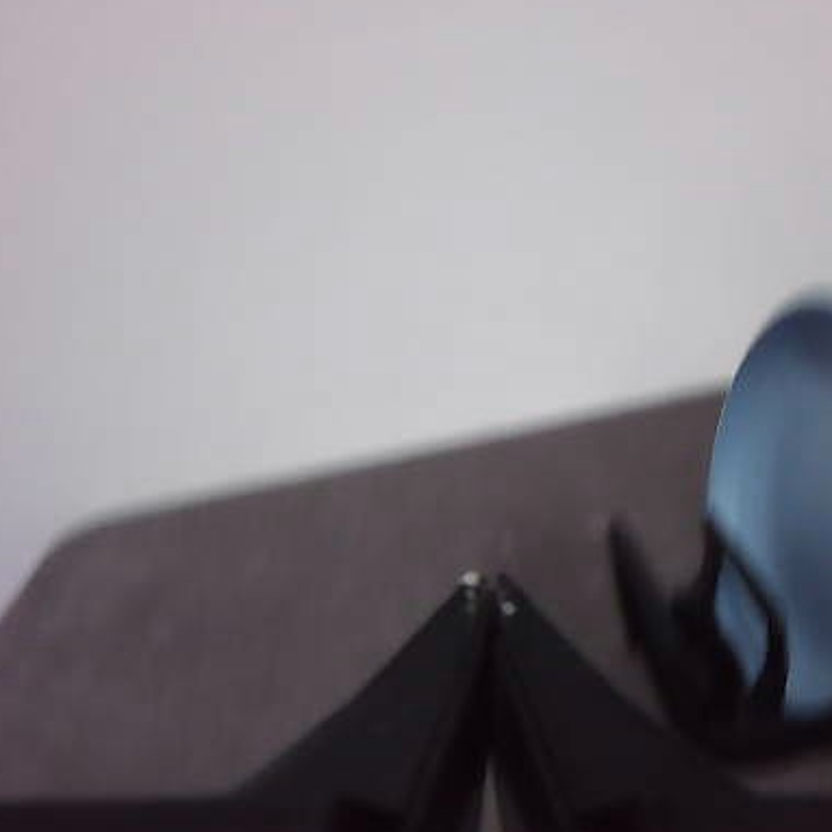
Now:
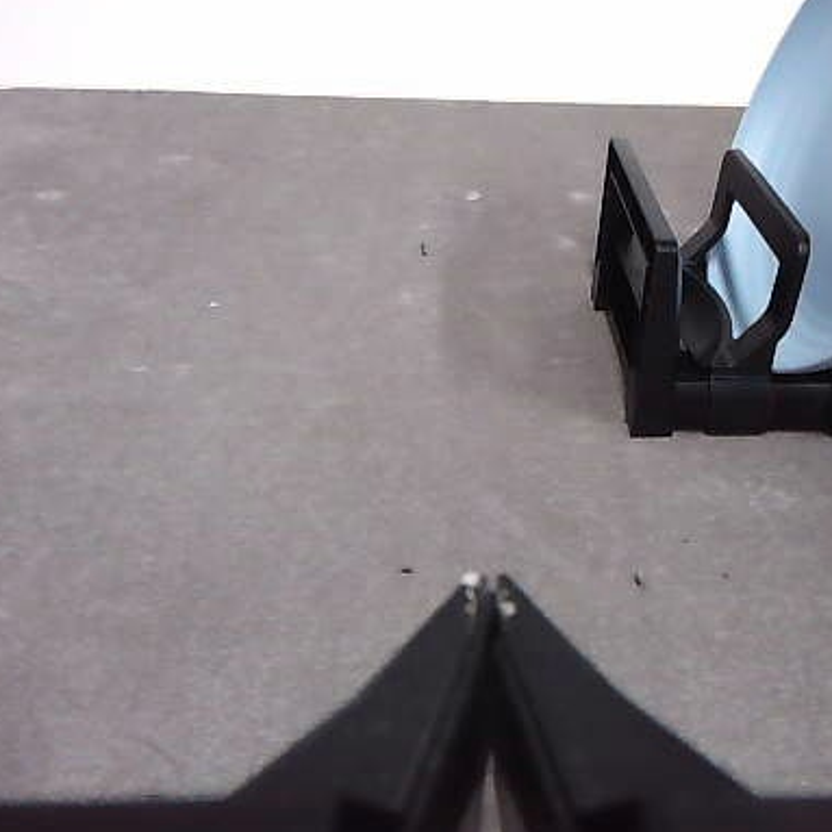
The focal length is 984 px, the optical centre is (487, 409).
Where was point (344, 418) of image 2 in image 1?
hidden
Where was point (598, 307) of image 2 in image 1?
[632, 650]
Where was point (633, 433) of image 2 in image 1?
hidden
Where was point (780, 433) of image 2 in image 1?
[807, 755]
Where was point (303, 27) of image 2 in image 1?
[336, 414]
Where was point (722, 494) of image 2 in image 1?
out of view
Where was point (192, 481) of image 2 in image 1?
out of view
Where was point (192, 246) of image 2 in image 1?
[286, 663]
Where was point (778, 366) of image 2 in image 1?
[792, 711]
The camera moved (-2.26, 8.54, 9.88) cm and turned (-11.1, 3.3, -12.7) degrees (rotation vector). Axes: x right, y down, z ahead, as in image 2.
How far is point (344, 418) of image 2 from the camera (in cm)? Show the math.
In image 1: hidden, so can't triangulate
Depth by eye ≈ 37.6 cm
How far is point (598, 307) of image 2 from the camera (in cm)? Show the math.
In image 1: (632, 650)
Lens distortion: small
Corrected for the turn = (632, 650) rotated by (11.1, -3.3, 12.7) degrees = (538, 474)
Shift in y = 474 − 307 = 167 px
Pixels from centre = 474 − 409 = 65 px
Depth = (focal length × move down − pixels from centre × move ahead) / shift = (984 × 8.54 − 65 × 9.88) / 167 = (8403.36 − 642.2) / 167 = 7761.16 / 167 = 46.5 cm
